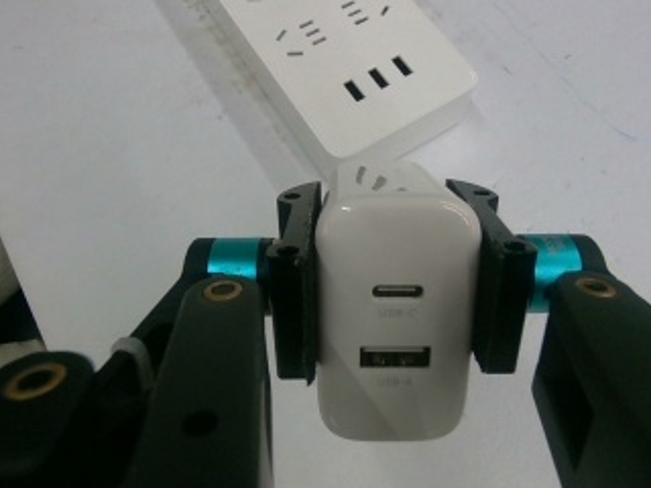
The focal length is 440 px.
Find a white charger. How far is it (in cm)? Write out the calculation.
Pixel: (397, 234)
Opposite edges: (320, 301), (472, 301)
Apparent size = 472 − 320 = 152 px
Actual size ≈ 3.2 cm
Distance = focal length × actual size / apparent size = 440 × 3.2 / 152 = 9.3 cm
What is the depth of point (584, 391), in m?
0.064
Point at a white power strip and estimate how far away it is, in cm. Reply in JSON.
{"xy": [367, 78], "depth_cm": 21.4}
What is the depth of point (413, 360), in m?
0.096
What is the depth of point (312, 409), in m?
0.192
